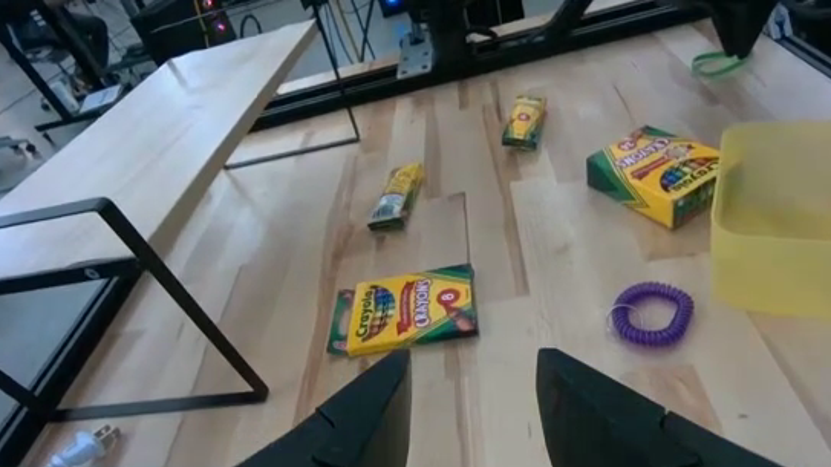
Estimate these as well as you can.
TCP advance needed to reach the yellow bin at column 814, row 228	247mm.
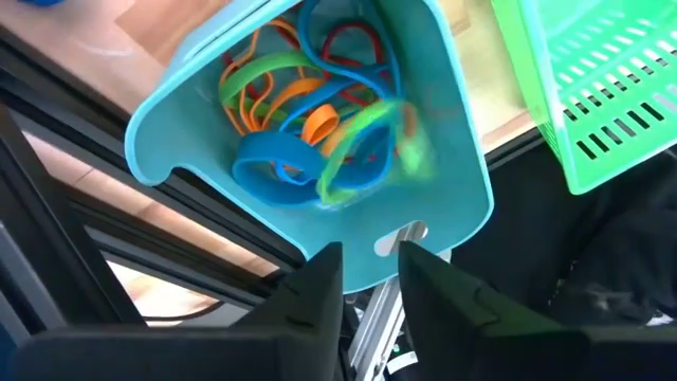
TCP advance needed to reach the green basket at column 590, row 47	109mm.
